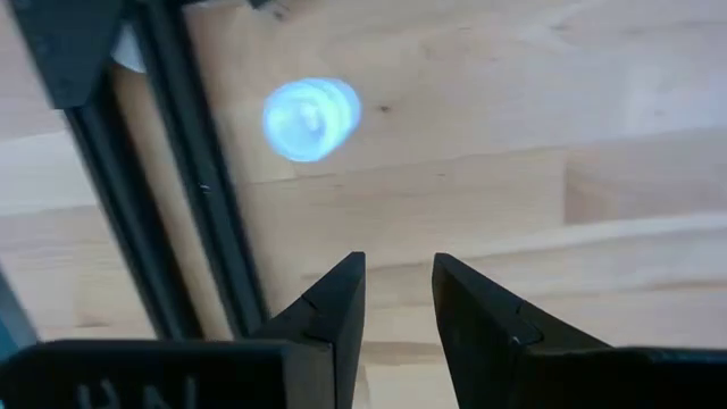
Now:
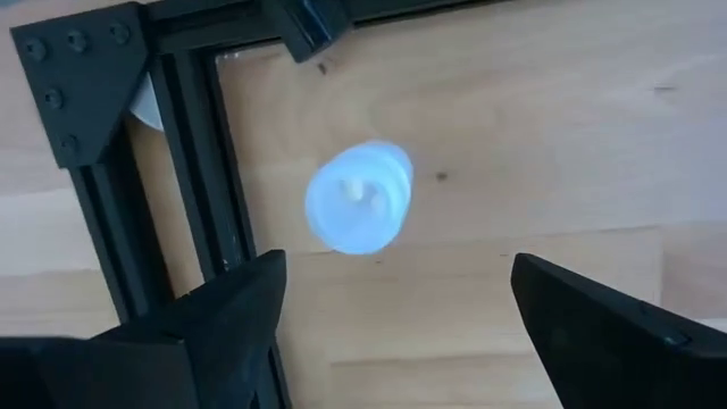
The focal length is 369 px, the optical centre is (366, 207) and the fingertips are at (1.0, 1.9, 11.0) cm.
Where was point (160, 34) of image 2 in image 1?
out of view
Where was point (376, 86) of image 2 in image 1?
[325, 30]
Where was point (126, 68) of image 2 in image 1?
[104, 16]
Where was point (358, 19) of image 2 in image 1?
out of view
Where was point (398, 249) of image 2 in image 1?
[354, 174]
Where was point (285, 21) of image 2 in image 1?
out of view
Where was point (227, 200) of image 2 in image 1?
[205, 136]
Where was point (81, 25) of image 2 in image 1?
out of view
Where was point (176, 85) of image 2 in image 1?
[151, 32]
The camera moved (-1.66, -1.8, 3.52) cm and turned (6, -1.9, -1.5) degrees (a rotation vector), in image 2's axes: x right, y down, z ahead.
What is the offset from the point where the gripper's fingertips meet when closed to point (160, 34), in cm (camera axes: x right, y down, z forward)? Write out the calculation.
Same point in image 1: out of view, so can't triangulate
Depth by eye ≈ 15.2 cm
Right of the camera = (x - centre x) × depth / focal length = (160 - 366) × 15.2 / 369 = -8.5 cm
Down from the camera = (y - centre y) × depth / focal length = (34 - 207) × 15.2 / 369 = -7.1 cm
Offset = (right, down, depth) - fingertips = (-8.5, -7.1, 15.2) - (1.0, 1.9, 11.0) = (-9.5, -9.0, 4.2) cm
Would the fingertips close on that exact spot? no
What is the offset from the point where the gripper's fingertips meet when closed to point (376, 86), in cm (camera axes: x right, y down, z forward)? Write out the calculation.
Same point in image 1: (325, 30)
Lens distortion: small
Corrected for the turn = (325, 30) rotated by (-6, 1.9, 1.5) degrees = (343, 75)
Shift in x = 343 - 376 = -33 px
Pixels from centre = 343 - 366 = -23 px
Depth = (focal length × move right - pixels from centre × move ahead) / shift = (369 × (-1.66) - (-23) × 3.52) / (-33) = (-612.54 - (-80.96)) / (-33) = -531.58 / (-33) = 16.1 cm
Right of the camera = (x - centre x) × depth / focal length = (376 - 366) × 16.1 / 369 = 0.4 cm
Down from the camera = (y - centre y) × depth / focal length = (86 - 207) × 16.1 / 369 = -5.3 cm
Offset = (right, down, depth) - fingertips = (0.4, -5.3, 16.1) - (1.0, 1.9, 11.0) = (-0.6, -7.2, 5.1) cm
Would the fingertips close on that exact spot? no
